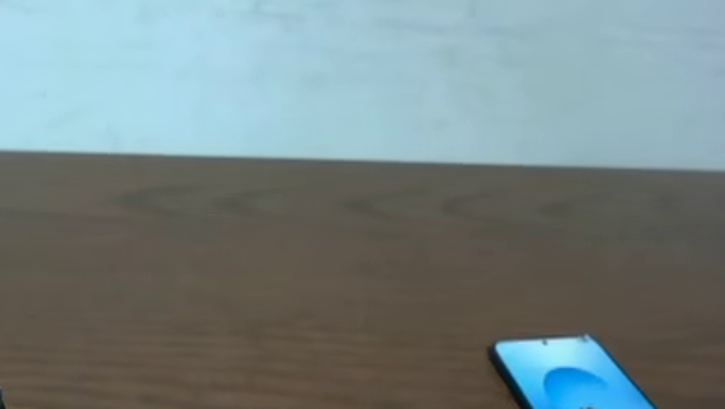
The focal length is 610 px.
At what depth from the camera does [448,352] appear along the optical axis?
1.276 feet

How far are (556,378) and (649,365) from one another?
0.082 meters

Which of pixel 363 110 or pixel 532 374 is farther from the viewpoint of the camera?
pixel 363 110

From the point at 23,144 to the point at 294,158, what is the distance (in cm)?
26.9

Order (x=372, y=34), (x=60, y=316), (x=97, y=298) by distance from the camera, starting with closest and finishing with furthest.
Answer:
(x=60, y=316), (x=97, y=298), (x=372, y=34)

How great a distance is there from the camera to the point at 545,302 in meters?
0.459

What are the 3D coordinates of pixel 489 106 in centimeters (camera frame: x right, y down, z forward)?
(12.9, -10.1, 65.6)

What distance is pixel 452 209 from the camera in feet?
1.900

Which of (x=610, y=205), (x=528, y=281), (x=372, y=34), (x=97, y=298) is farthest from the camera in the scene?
(x=610, y=205)

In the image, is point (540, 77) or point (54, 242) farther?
point (540, 77)

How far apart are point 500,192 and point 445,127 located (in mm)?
90

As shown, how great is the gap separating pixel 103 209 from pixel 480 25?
396 millimetres

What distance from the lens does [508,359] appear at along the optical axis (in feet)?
1.242

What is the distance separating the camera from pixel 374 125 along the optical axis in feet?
2.080

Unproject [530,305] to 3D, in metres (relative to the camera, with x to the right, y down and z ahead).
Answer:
(0.120, 0.074, 0.453)

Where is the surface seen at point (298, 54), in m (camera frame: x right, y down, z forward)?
(-0.063, -0.143, 0.582)

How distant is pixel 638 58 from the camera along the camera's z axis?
0.671 metres

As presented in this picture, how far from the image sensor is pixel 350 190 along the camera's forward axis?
58.1 cm

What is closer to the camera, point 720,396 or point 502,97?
point 720,396

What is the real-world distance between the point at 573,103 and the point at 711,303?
0.866 feet

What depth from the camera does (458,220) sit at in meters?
0.557

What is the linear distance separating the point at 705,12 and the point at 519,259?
1.176 ft

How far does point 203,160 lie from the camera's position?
1.952ft
